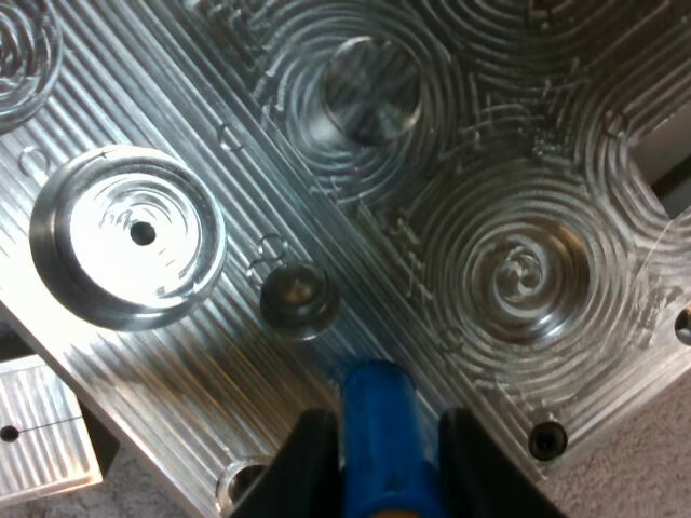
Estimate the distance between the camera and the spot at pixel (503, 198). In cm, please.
approx. 15.4 centimetres
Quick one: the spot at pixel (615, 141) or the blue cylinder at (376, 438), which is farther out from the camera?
the spot at pixel (615, 141)
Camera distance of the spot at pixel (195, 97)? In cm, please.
approx. 14.1 centimetres
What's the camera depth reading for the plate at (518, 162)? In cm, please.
approx. 15.3 centimetres
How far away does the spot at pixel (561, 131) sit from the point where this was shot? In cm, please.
approx. 15.4 centimetres
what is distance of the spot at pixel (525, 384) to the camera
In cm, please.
approx. 16.3 centimetres
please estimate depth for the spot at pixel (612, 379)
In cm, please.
approx. 16.7 centimetres
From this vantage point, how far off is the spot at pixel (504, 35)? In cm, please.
approx. 14.8 centimetres
